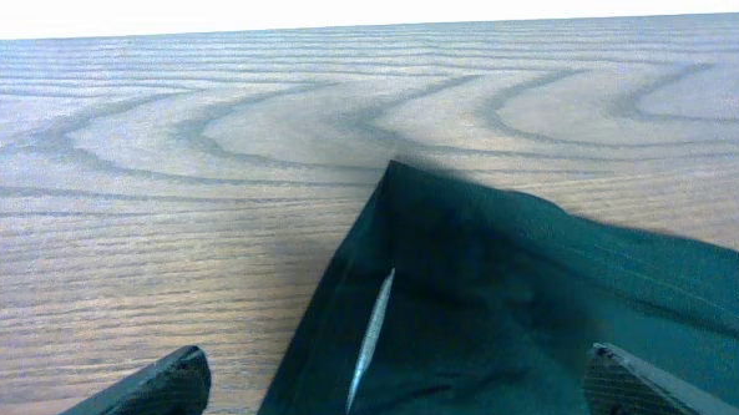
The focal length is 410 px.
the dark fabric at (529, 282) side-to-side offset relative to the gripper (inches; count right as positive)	+3.0
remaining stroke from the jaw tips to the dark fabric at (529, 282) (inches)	4.9
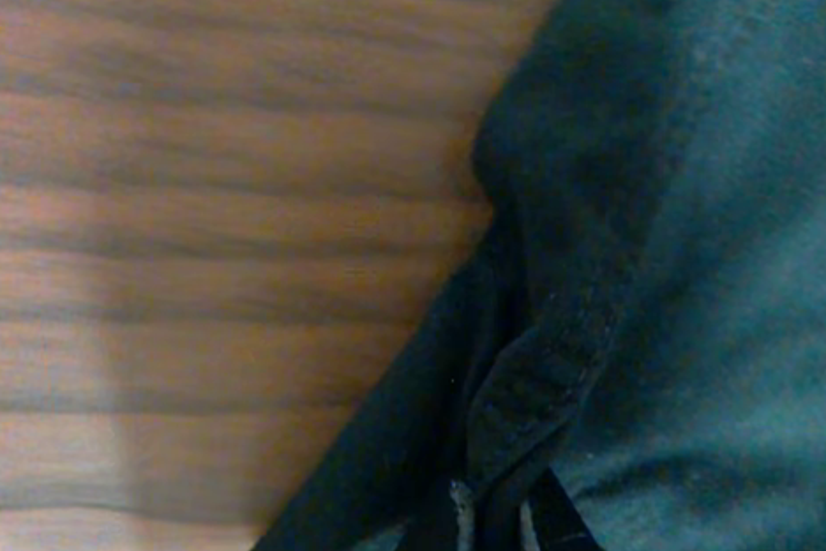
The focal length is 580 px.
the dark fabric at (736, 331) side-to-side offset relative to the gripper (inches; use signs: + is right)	+1.8
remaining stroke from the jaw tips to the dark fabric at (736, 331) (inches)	1.0
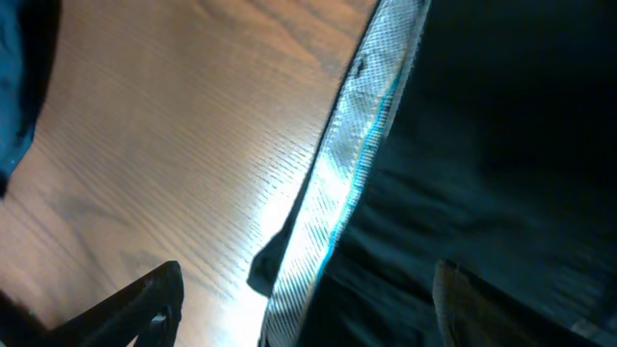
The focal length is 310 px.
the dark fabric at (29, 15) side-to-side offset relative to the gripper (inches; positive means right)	-8.6
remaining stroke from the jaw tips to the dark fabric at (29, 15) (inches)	7.8
